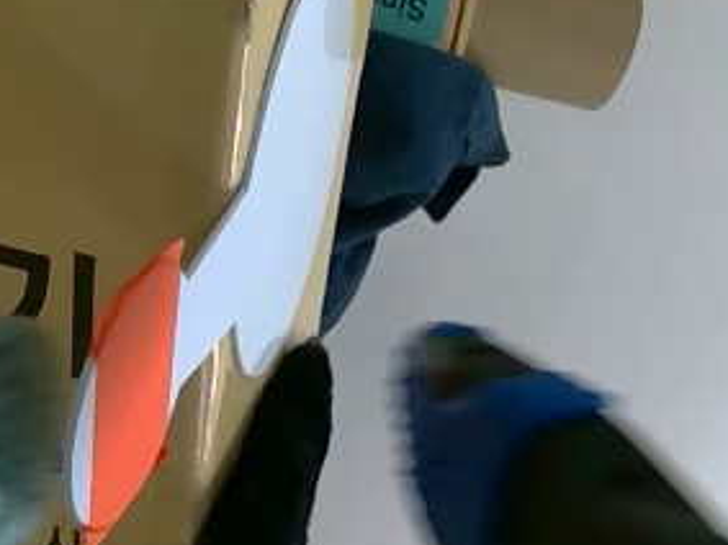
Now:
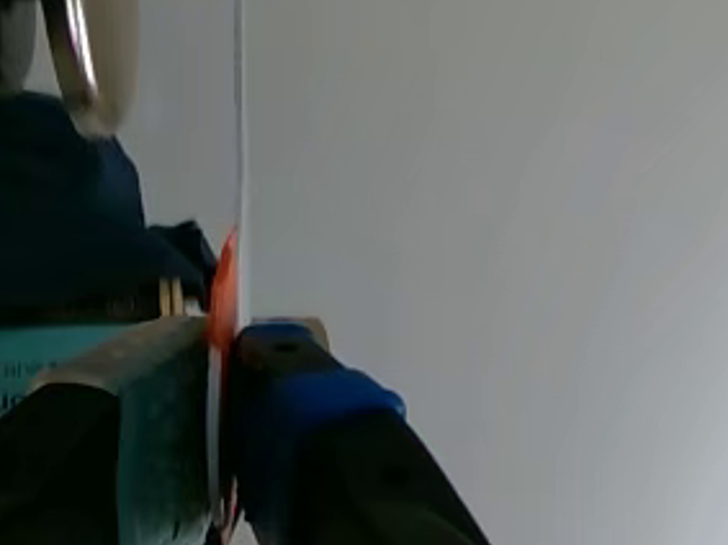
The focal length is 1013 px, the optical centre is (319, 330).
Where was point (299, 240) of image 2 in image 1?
out of view
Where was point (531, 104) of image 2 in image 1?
out of view
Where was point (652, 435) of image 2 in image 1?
out of view
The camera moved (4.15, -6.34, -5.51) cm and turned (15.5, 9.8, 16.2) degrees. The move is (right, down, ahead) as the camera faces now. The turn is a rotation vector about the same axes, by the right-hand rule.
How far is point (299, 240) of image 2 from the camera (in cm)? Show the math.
Match in image 1: out of view, so can't triangulate
Depth ~ 110.7 cm
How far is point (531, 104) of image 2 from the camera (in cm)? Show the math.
Match in image 1: out of view, so can't triangulate
Depth ~ 104.1 cm
